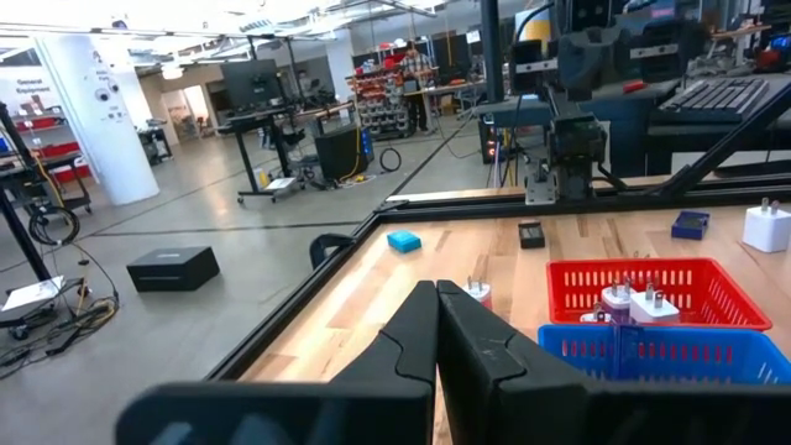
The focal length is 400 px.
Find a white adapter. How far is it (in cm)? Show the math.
Location: (768, 221)
Endpoints: (764, 251), (770, 207)
Size in the image = sqrt((770 - 764)**2 + (251 - 207)**2) = 44 px
Real size ~ 5.3 cm
Distance = focal length * real size / size in the image = 400 * 5.3 / 44 = 48.2 cm
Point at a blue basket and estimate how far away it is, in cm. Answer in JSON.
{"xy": [669, 354], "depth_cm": 30.5}
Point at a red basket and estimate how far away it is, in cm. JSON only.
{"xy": [707, 296], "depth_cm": 37.7}
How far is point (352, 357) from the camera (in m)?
0.43
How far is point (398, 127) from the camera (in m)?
5.05
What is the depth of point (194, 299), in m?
2.49
